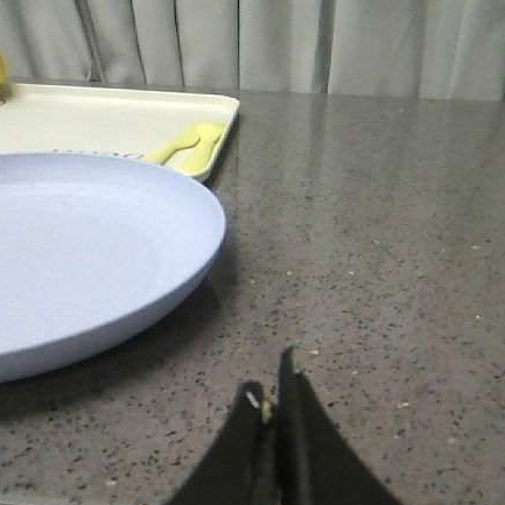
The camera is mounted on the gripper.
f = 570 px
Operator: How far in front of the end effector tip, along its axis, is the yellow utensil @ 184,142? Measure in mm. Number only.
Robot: 405
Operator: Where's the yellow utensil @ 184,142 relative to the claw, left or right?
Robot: left
